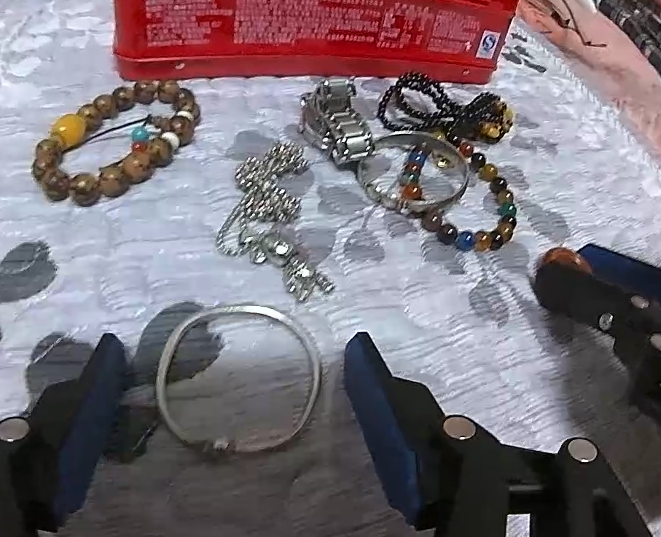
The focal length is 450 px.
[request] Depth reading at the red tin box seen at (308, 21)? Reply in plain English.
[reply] About 205 mm.
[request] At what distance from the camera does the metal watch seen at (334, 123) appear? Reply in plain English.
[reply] Maybe 183 mm.
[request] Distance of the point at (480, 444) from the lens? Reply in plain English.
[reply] 77 mm or so.
